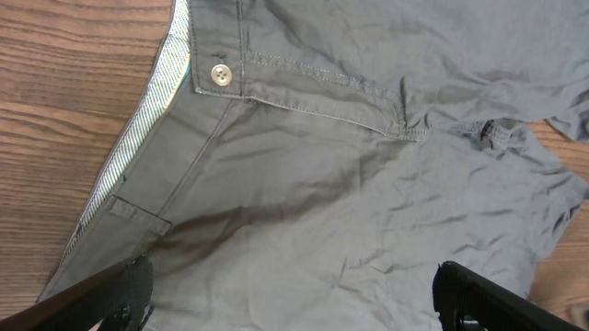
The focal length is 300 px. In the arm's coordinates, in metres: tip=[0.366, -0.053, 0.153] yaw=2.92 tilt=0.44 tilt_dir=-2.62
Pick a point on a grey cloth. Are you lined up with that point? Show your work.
Grey cloth: at (352, 169)
Spot straight below the gripper: (231, 178)
Offset right in the image ≈ 0.110 m
Offset up in the image ≈ 0.001 m
Image right, in the arm's axes = (cos(yaw), sin(yaw)) = (cos(2.92), sin(2.92)) = (-0.976, 0.220)
Image up, in the arm's axes = (-sin(yaw), cos(yaw)) = (-0.220, -0.976)
Move = offset right · image right + offset up · image up = 0.110 · (-0.976, 0.220) + 0.001 · (-0.220, -0.976) = (-0.108, 0.023) m
Goal = tip + move = (0.366, -0.053) + (-0.108, 0.023) = (0.258, -0.030) m
Distance to move = √((-0.108)² + 0.023²) = 0.110 m
Lined up (within 0.02 m)? 0.110 ≥ 0.02, so no
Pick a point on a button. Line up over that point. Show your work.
Button: at (222, 76)
Spot straight below the gripper: (231, 178)
Offset right in the image ≈ -0.004 m
Offset up in the image ≈ 0.079 m
Image right, in the arm's axes = (cos(yaw), sin(yaw)) = (cos(2.92), sin(2.92)) = (-0.976, 0.220)
Image up, in the arm's axes = (-sin(yaw), cos(yaw)) = (-0.220, -0.976)
Move = offset right · image right + offset up · image up = -0.004 · (-0.976, 0.220) + 0.079 · (-0.220, -0.976) = (-0.013, -0.078) m
Goal = tip + move = (0.366, -0.053) + (-0.013, -0.078) = (0.353, -0.131) m
Distance to move = √((-0.013)² + (-0.078)²) = 0.079 m
Lined up already (within 0.02 m)? 0.079 ≥ 0.02, so no
